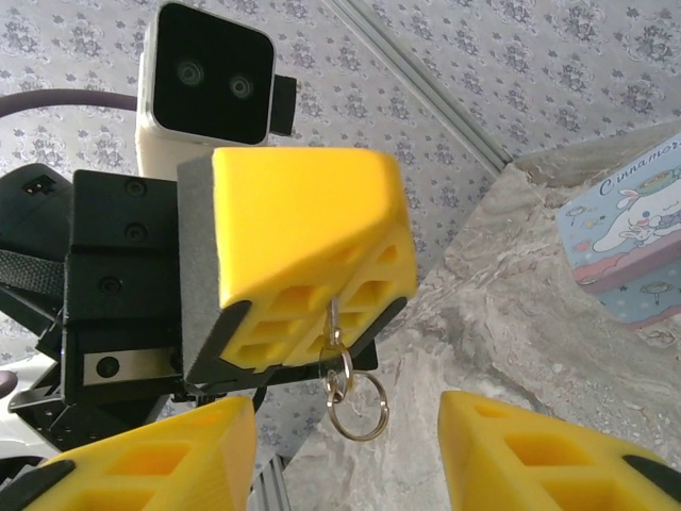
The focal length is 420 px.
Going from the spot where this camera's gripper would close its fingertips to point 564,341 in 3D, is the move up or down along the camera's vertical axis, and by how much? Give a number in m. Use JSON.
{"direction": "down", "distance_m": 0.054}

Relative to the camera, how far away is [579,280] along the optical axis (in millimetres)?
366

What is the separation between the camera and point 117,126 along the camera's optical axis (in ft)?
2.214

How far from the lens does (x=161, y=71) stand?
0.137m

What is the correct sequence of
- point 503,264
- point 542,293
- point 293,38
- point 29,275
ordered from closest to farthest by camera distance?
1. point 29,275
2. point 542,293
3. point 503,264
4. point 293,38

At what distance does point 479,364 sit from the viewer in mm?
508

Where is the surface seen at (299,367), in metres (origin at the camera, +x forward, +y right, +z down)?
(0.139, -0.014, 0.037)

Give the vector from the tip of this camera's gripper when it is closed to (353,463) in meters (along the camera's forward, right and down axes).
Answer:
(0.482, 0.015, 0.253)

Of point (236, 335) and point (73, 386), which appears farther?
point (73, 386)

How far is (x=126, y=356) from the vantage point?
0.403ft

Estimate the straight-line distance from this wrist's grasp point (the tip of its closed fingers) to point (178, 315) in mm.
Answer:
64

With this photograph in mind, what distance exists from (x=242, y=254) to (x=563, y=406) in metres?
0.404

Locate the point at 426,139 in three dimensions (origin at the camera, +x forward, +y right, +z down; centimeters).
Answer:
(82.3, 16.7, -23.0)

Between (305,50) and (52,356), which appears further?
(305,50)

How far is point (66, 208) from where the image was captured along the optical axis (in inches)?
7.24

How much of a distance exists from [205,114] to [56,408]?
0.184 metres

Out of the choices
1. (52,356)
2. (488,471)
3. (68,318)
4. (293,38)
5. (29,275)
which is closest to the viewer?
(488,471)

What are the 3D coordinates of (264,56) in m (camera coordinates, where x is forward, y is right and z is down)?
(0.154, -0.029, -0.074)

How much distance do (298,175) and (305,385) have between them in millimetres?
751

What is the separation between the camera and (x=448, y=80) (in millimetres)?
769

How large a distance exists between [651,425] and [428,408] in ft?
0.841

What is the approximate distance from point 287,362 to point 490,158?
32.68 inches

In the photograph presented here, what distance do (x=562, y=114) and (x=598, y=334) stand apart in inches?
15.91

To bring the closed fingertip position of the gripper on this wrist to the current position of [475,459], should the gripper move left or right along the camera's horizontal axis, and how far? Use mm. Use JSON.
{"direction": "right", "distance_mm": 22}

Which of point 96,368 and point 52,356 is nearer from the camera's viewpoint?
point 96,368

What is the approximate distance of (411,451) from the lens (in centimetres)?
50.2

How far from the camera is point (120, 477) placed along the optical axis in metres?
0.060
